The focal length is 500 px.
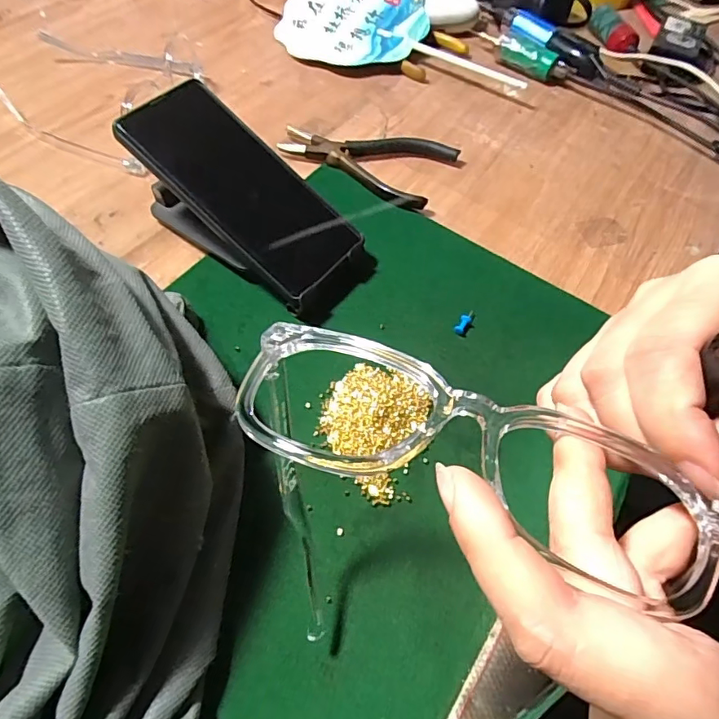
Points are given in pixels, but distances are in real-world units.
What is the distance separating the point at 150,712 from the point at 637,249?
42.8cm

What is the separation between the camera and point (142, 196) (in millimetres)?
389

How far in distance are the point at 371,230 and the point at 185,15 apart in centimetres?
38.1

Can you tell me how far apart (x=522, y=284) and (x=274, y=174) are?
0.19 m

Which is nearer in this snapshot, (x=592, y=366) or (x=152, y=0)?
(x=592, y=366)

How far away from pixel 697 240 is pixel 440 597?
352 mm

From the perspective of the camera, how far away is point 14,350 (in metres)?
0.19

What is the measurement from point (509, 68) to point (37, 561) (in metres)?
0.57

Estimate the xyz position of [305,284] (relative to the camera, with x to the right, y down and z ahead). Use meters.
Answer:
(-0.035, -0.049, 0.327)

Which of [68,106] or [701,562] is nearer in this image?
[701,562]

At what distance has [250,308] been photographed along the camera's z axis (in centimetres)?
34.2

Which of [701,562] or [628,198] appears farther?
[628,198]

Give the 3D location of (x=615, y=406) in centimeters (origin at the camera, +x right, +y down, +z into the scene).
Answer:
(7.6, 1.4, 14.9)

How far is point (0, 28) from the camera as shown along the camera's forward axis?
505 mm

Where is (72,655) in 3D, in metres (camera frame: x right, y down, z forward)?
(-0.105, 0.108, 0.185)

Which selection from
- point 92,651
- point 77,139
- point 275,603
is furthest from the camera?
point 77,139

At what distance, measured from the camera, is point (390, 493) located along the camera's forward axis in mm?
281

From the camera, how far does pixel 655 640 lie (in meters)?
0.10

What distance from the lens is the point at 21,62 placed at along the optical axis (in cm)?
47.4

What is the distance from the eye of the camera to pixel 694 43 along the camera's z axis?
520mm

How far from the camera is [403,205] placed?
39.8cm

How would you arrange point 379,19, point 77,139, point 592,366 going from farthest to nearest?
point 379,19 → point 77,139 → point 592,366

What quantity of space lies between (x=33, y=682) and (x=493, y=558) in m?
0.18
